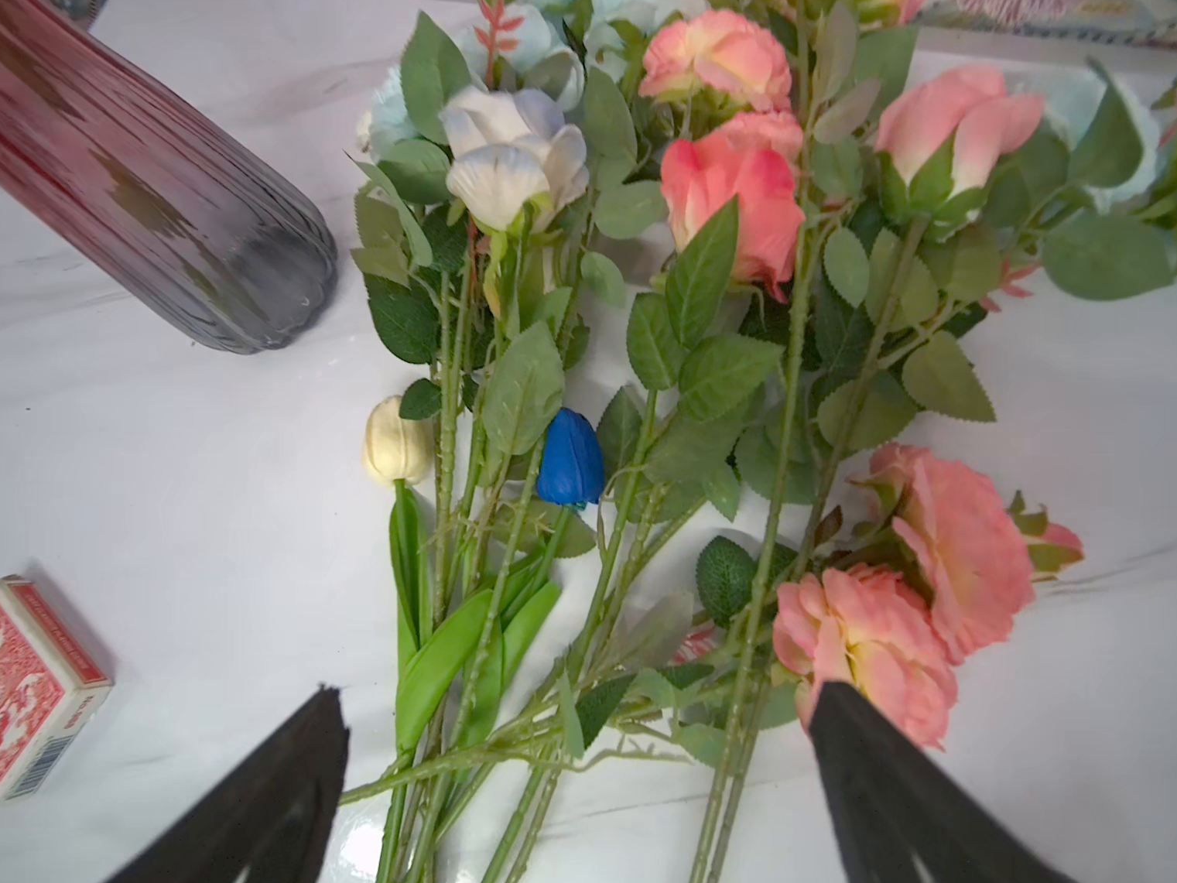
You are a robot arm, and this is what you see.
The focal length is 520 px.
Please work out how wide the blue tulip at pixel x=571, y=460 is.
A: 6 cm B: 3 cm
B
What's the z-distance of the cream tulip at pixel x=397, y=439 from the camera?
A: 26 cm B: 16 cm
A
Where along the depth axis is the salmon bloom at pixel x=864, y=645, counting from the camera?
A: 38 cm B: 171 cm C: 81 cm D: 18 cm
D
